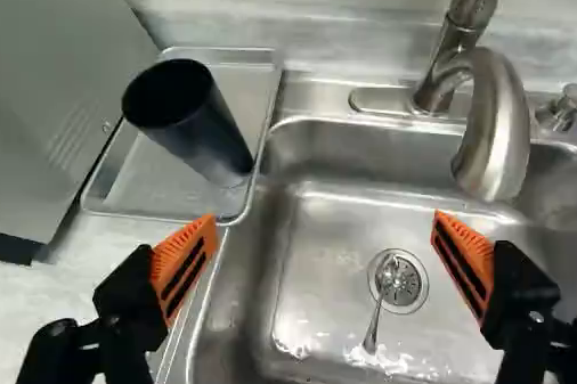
how long the cup located at [172, 101] in real life
[meters]
0.164 meters end to end.
What would you say the width of the cup located at [172, 101] is (meters)?
Roughly 0.080 meters.
Distance of the tray from the lens (meters)?
0.404 meters.
